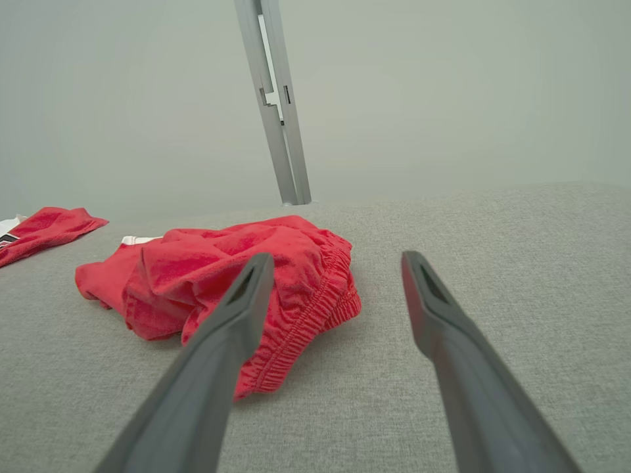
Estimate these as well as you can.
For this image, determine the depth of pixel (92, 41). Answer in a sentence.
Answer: Pixel (92, 41) sits about 0.669 metres away.
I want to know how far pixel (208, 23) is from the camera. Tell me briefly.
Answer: Maybe 0.630 metres.
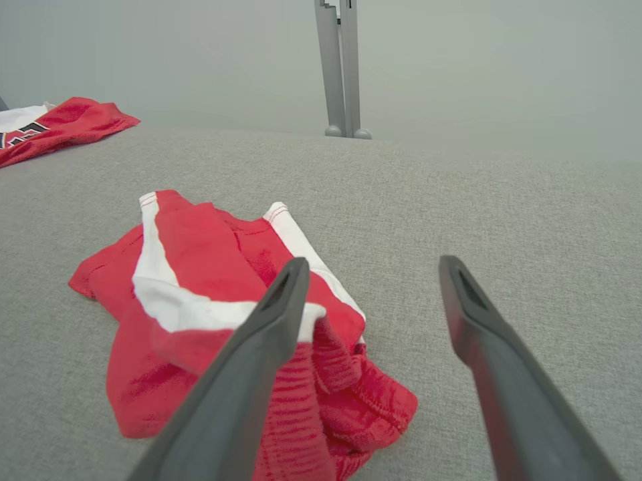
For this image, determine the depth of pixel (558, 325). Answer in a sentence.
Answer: Pixel (558, 325) sits about 0.206 metres away.
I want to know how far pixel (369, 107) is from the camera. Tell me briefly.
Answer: Maybe 0.684 metres.
